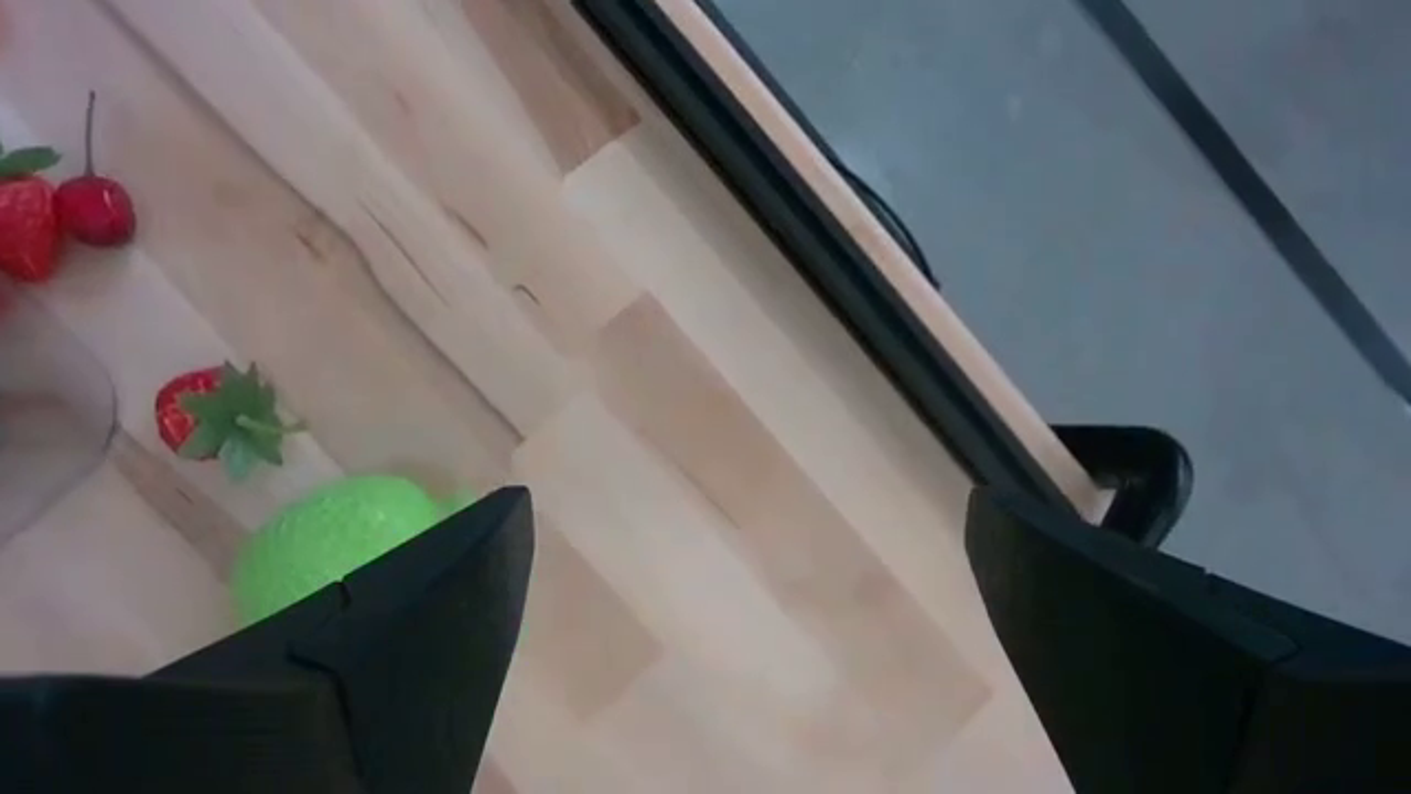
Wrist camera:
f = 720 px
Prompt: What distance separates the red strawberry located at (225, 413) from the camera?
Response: Approximately 23 centimeters.

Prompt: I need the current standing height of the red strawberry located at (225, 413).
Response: Approximately 3 centimeters.

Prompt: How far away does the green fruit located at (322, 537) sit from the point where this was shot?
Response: Approximately 22 centimeters.

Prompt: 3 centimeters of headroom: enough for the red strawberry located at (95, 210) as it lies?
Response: Yep.

